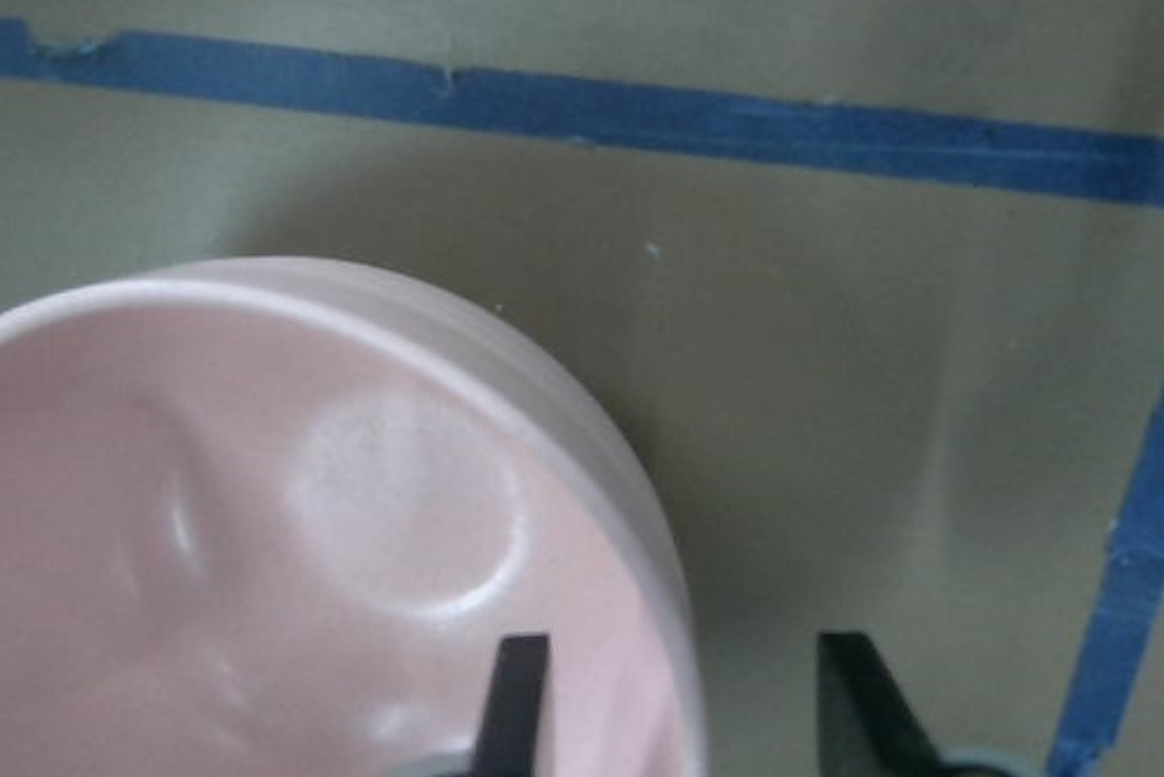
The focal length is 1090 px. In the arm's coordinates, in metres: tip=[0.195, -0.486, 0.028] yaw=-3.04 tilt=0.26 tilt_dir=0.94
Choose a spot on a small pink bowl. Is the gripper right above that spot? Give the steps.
Small pink bowl: at (210, 529)
Going straight down, the gripper lands at: (684, 701)
Error right in the image: about -0.092 m
Error up in the image: about 0.005 m
Image right, in the arm's axes = (cos(yaw), sin(yaw)) = (cos(-3.04), sin(-3.04)) = (-0.995, -0.101)
Image up, in the arm's axes = (-sin(yaw), cos(yaw)) = (0.101, -0.995)
Move = error right * image right + error up * image up = -0.092 * (-0.995, -0.101) + 0.005 * (0.101, -0.995) = (0.092, 0.004) m
New position = tip + move = (0.195, -0.486) + (0.092, 0.004) = (0.287, -0.482) m
Length of the move = sqrt(0.092^2 + 0.004^2) = 0.092 m
Lined up (within 0.02 m)? 0.092 >= 0.02, so no
